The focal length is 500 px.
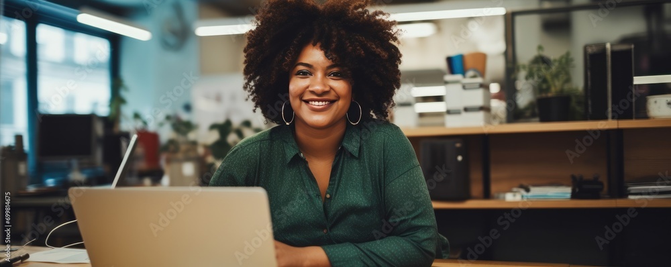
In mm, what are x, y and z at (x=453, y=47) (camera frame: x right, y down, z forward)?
(1195, -870, 5062)

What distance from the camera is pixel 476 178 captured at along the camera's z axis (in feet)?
9.20

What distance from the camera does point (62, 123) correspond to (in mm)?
3436

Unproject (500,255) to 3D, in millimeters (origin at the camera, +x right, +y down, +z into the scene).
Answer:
(889, 655, 2697)

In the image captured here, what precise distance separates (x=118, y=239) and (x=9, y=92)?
13.0ft

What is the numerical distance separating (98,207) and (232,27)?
4794 millimetres

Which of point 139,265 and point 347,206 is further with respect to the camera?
point 347,206

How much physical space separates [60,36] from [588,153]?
466 cm

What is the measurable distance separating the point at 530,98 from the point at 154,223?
95.2 inches

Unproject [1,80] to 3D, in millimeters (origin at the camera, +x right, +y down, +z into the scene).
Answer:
(-2671, -421, 4016)

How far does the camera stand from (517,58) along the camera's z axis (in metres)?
2.87

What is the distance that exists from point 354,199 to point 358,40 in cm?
44

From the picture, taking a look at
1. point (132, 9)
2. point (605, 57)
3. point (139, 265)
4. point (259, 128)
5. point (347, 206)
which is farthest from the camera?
point (132, 9)

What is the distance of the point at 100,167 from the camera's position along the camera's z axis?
13.7 feet

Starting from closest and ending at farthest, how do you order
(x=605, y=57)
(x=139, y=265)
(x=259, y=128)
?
(x=139, y=265), (x=605, y=57), (x=259, y=128)

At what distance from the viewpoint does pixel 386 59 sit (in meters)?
1.44

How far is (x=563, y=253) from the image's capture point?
2.62 m

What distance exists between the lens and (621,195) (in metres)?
2.40

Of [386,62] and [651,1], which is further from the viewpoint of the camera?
[651,1]

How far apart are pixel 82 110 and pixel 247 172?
178 inches

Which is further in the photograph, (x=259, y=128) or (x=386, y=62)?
(x=259, y=128)

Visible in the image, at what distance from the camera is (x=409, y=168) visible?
129cm

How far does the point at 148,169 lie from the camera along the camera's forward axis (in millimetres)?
4566
